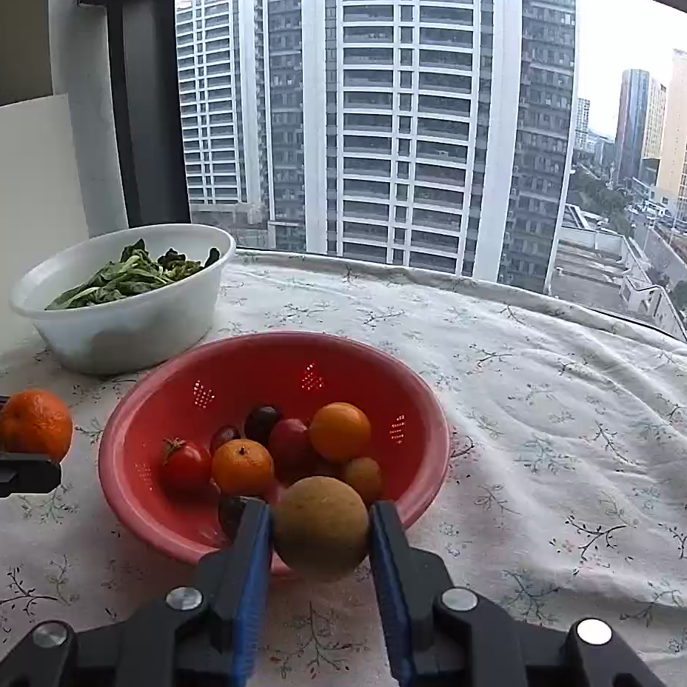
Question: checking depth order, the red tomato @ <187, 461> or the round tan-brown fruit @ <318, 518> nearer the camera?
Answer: I'd say the round tan-brown fruit.

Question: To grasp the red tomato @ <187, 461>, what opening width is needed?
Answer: Approximately 30 mm.

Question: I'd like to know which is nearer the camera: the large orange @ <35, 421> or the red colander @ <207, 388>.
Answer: Should be the large orange.

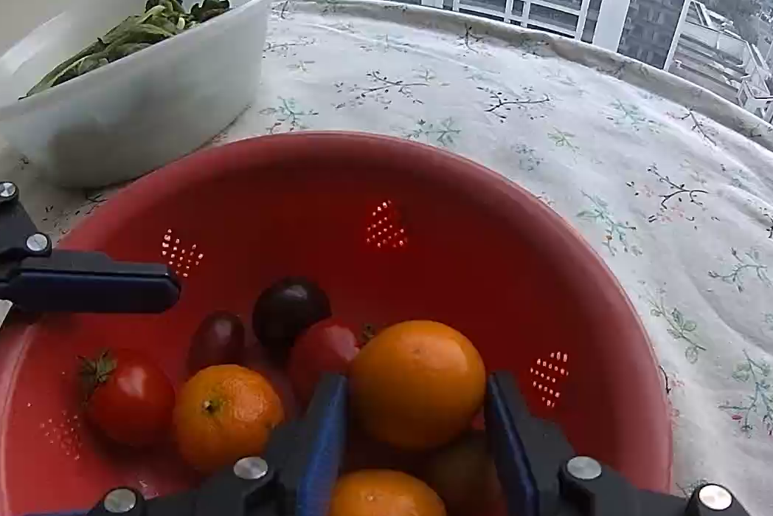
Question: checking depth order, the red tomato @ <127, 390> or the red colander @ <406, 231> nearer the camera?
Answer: I'd say the red tomato.

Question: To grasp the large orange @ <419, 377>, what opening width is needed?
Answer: Approximately 34 mm.

